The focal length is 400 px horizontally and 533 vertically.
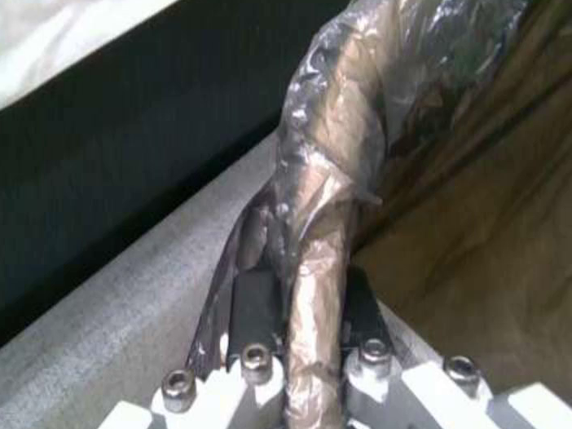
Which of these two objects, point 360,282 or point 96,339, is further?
point 96,339

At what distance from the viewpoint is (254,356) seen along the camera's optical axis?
99mm

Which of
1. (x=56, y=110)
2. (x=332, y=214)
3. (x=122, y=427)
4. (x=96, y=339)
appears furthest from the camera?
(x=96, y=339)

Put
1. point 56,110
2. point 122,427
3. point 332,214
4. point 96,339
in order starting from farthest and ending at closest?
point 96,339
point 56,110
point 332,214
point 122,427

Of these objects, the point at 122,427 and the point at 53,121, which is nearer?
the point at 122,427

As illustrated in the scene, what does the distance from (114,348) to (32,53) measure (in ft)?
0.497

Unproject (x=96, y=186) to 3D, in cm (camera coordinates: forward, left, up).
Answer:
(25.8, 12.3, 1.4)

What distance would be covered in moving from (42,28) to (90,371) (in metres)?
0.164

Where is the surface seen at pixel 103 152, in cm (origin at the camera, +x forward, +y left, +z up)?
(25.0, 11.4, 2.9)

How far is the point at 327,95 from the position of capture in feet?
0.385

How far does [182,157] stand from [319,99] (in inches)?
7.80

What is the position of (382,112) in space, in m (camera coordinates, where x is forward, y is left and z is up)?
(0.122, -0.028, 0.022)

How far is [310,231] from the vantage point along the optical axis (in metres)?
0.110

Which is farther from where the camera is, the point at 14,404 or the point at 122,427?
the point at 14,404

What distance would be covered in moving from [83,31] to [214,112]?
122mm

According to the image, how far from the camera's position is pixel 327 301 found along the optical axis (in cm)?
10.5

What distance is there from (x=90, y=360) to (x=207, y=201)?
123 mm

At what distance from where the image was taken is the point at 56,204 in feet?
0.800

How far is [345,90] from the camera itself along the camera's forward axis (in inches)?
4.59

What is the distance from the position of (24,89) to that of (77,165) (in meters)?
0.065

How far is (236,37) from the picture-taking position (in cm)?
28.1

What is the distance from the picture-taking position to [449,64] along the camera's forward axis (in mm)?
129

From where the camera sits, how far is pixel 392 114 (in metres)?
0.126
